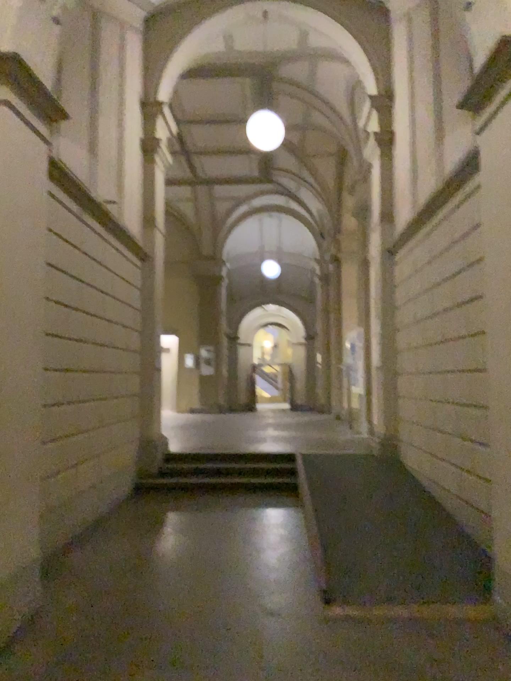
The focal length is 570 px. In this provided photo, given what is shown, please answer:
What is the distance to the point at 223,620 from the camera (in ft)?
10.7

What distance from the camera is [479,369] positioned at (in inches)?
177

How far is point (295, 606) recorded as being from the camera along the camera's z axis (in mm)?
3432

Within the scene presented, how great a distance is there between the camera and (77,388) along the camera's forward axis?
4824mm

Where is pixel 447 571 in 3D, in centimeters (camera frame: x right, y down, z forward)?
(131, 162, 386)

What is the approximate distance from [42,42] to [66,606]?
11.0 feet

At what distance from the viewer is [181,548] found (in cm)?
454

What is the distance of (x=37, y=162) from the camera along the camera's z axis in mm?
3295

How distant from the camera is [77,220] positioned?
192 inches

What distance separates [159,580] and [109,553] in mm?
753

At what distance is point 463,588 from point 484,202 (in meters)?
2.42

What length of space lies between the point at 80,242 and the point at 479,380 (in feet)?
11.5

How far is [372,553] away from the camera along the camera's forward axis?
13.8 ft

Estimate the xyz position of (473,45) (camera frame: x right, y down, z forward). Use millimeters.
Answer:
(1345, -1766, 3486)

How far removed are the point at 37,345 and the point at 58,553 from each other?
1962 mm

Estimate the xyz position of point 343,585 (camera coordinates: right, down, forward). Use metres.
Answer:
(0.58, 1.64, 3.70)

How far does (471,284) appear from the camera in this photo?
452cm
